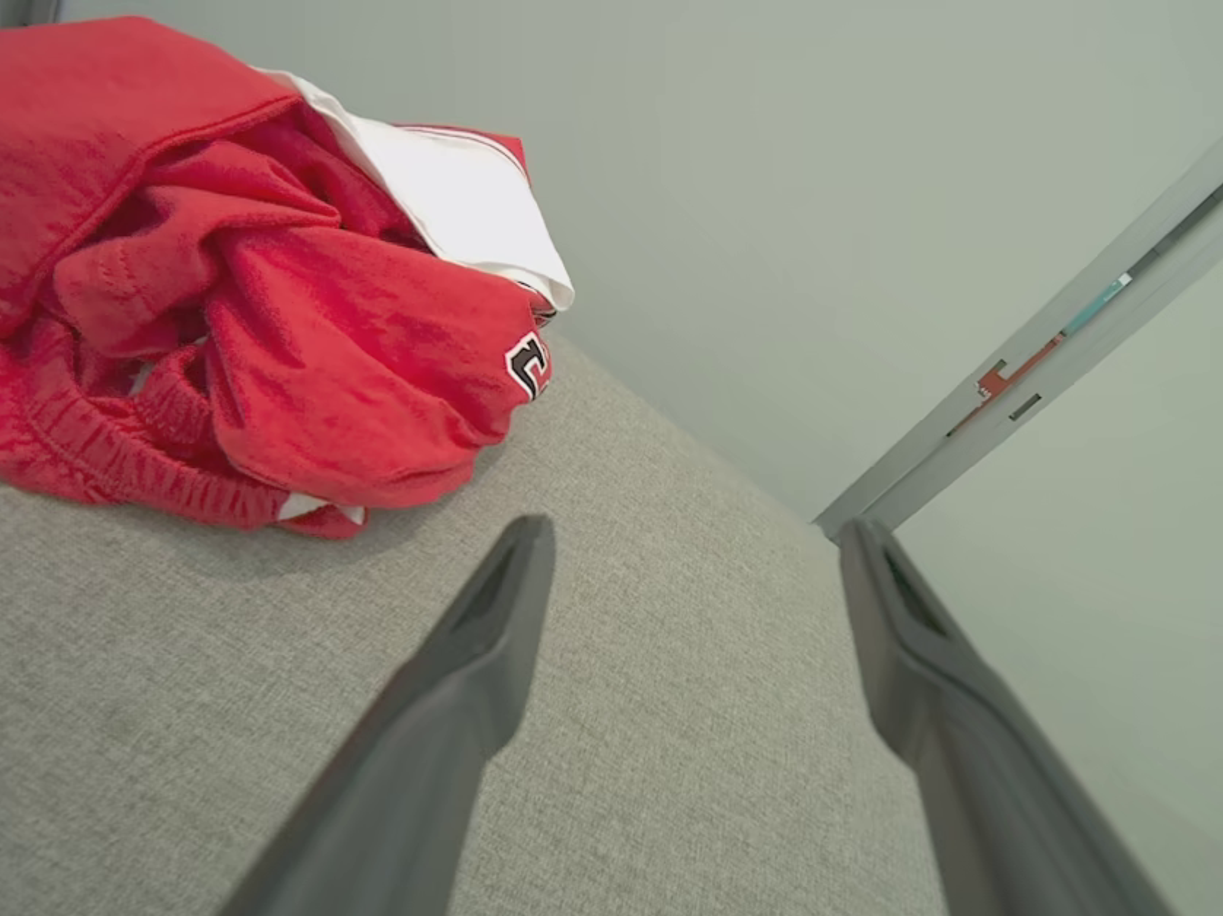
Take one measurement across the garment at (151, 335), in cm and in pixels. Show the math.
Physical size: about 13.2 cm
Edges: (97, 502), (240, 63)
Size in pixels = sqrt((240 - 97)^2 + (502 - 63)^2) = 462 px
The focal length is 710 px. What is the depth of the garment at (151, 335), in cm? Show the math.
Distance from the camera = focal length * physical size / size in pixels = 710 * 13.2 / 462 = 20.3 cm
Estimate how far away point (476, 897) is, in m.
0.187
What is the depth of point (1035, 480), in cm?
73.9
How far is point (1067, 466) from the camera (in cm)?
72.7
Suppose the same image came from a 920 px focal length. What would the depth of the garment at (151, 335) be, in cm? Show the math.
Distance from the camera = focal length * physical size / size in pixels = 920 * 13.2 / 462 = 26.3 cm
